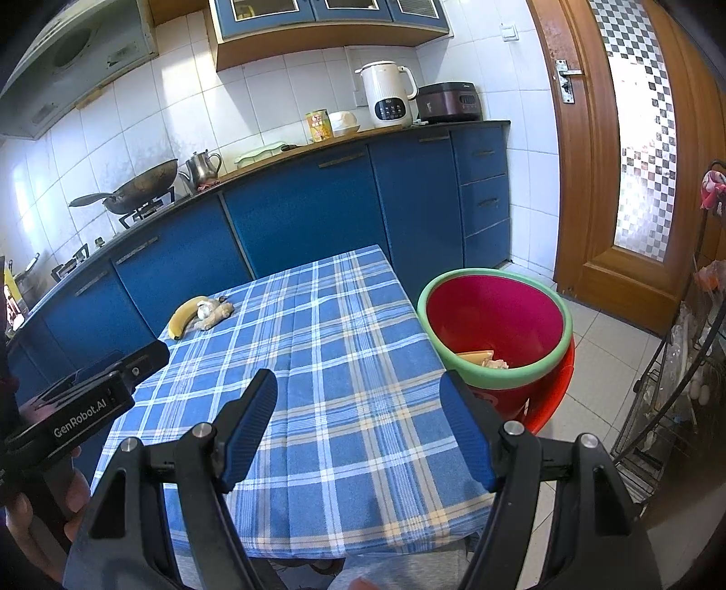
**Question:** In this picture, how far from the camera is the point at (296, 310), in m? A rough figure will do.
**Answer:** Depth: 0.48 m.

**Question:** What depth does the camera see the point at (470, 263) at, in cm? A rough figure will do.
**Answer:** Close to 125 cm.

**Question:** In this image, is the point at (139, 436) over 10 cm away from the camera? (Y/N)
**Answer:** Y

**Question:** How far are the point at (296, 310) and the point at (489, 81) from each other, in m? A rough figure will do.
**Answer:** They're about 1.36 m apart.

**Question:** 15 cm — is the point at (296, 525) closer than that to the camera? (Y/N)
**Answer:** N

